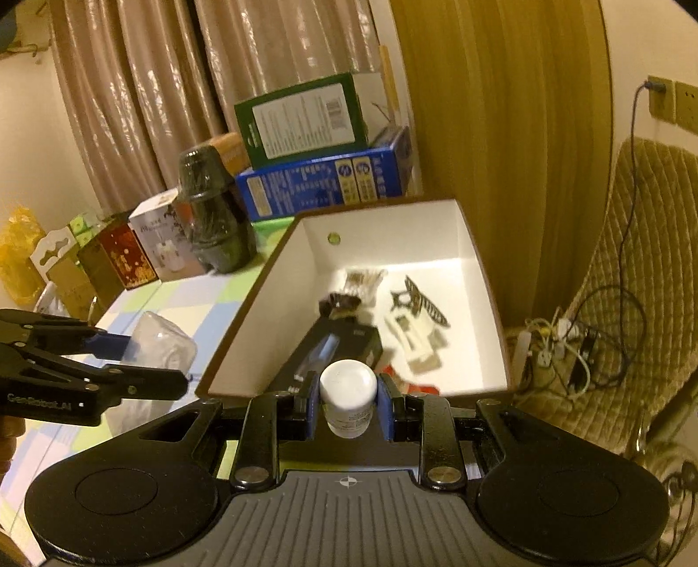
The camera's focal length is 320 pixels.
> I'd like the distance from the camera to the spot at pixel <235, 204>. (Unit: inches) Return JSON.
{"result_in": 23.5}
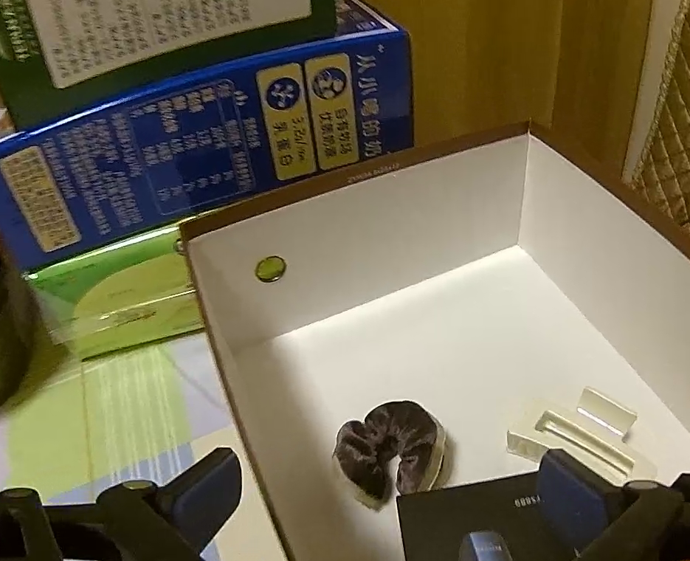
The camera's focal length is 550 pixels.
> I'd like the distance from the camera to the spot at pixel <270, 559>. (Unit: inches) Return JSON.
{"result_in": 10.8}
